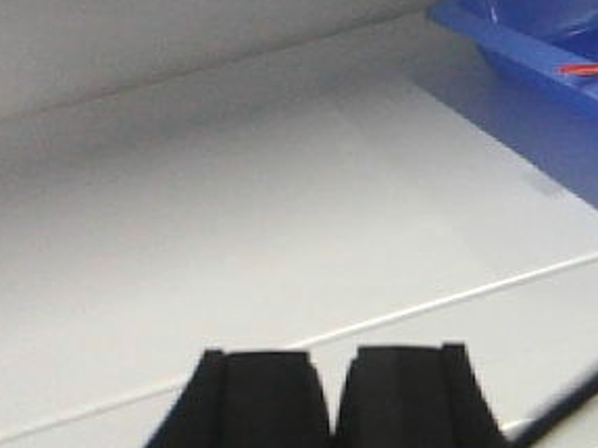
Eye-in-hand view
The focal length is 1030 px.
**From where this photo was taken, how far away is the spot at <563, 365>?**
Roughly 21.0 cm.

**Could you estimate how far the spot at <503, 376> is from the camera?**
Roughly 21.1 cm.

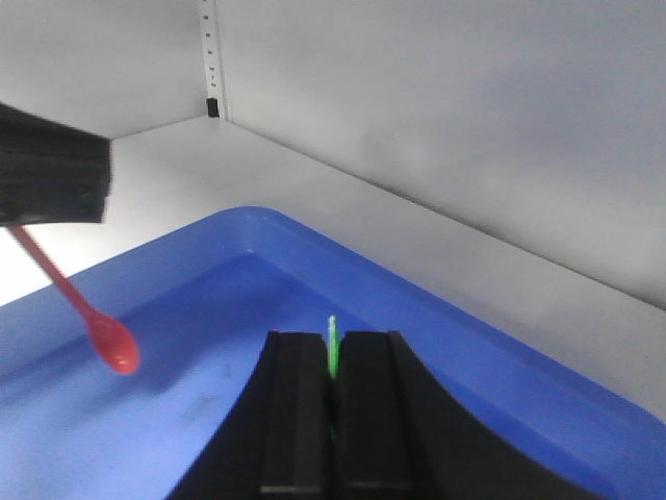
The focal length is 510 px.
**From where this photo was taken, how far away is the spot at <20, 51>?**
Roughly 47.4 cm.

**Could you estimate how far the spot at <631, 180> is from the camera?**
Roughly 33.4 cm.

